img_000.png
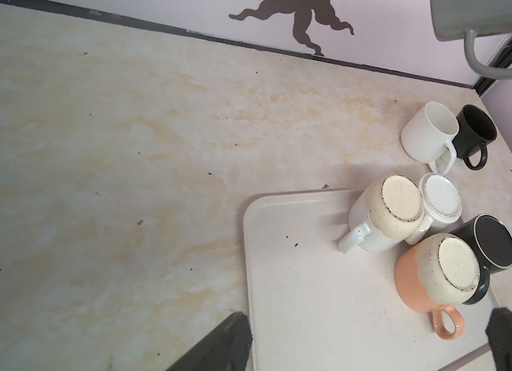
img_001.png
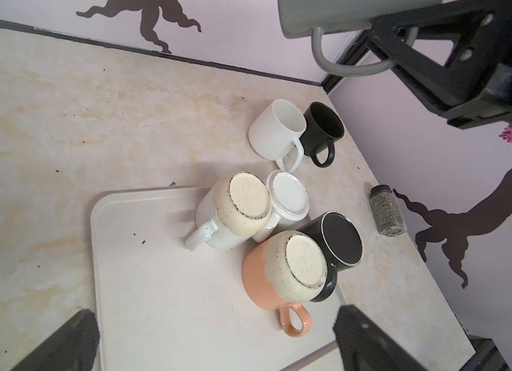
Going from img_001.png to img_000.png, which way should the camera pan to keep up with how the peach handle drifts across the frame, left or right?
right
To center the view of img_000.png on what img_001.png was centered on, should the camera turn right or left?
right
